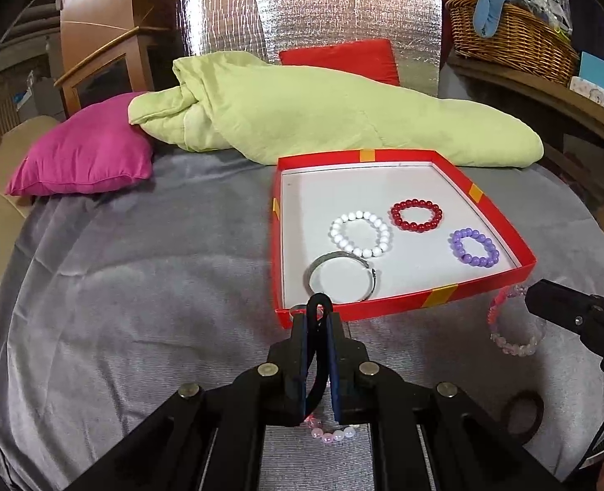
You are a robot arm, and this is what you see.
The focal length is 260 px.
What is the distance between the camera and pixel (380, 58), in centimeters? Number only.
69.7
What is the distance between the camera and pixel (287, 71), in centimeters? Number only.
37.5
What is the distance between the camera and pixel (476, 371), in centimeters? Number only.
14.7
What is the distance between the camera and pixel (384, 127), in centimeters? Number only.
37.9
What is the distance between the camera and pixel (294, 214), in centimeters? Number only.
30.8
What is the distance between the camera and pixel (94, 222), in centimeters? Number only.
38.6
